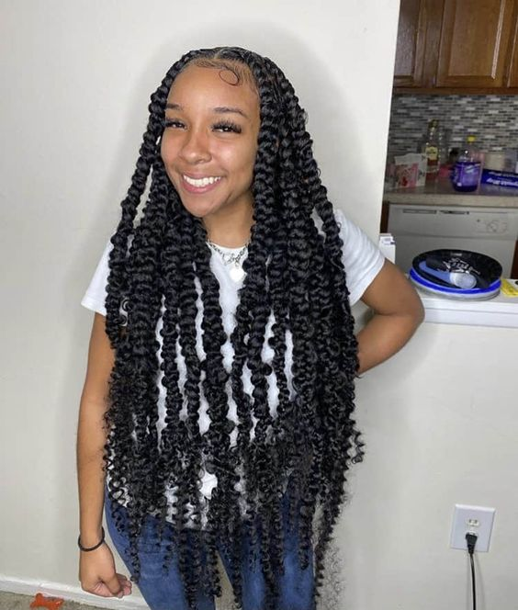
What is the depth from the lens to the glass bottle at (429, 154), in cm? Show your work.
Edge pixels: (430, 120), (432, 181)
True size parallel to the image plane ≈ 30.3 cm
Size in the image = √((432 − 430)² + (181 − 120)²) = 61 px
Focal length ≈ 560 px
Distance = focal length × true size ÷ size in the image = 560 × 30.3 ÷ 61 = 278.2 cm
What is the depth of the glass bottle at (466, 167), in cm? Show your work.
Edge pixels: (472, 134), (464, 192)
True size parallel to the image plane ≈ 26.4 cm
Size in the image = √((472 − 464)² + (192 − 134)²) = 59 px
Distance = focal length × true size ÷ size in the image = 560 × 26.4 ÷ 59 = 250.6 cm
